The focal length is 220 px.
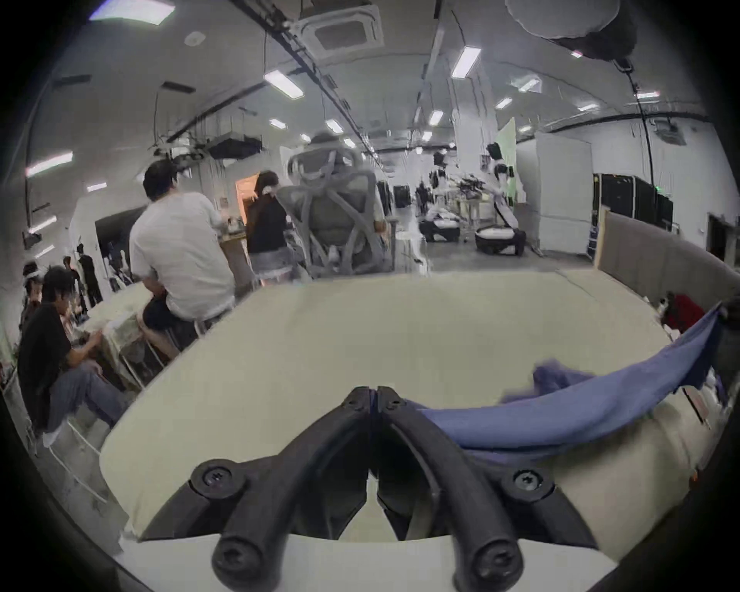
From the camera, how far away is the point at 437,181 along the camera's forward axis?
10.218 ft

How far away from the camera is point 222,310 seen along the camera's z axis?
1002mm

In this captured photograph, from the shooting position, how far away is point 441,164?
3091mm

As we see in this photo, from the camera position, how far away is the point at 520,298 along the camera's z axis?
2.274 feet

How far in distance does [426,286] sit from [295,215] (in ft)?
2.460

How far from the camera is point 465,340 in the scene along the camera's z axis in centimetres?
54.2

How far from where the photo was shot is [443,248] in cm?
318.1

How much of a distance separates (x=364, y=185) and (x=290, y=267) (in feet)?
2.749

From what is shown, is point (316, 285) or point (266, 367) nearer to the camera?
point (266, 367)

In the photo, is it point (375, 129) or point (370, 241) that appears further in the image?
point (375, 129)

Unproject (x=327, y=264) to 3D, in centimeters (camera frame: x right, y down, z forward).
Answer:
(-23.2, -17.3, 116.7)

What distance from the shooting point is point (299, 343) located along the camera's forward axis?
61.4 cm

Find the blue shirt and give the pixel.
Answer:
(560, 412)

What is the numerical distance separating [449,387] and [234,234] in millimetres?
2240

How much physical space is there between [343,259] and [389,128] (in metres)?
7.318

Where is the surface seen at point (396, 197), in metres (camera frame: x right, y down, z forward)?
(0.861, -3.308, 6.839)

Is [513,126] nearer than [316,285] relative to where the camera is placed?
No

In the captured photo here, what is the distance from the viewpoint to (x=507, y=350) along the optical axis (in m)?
0.476
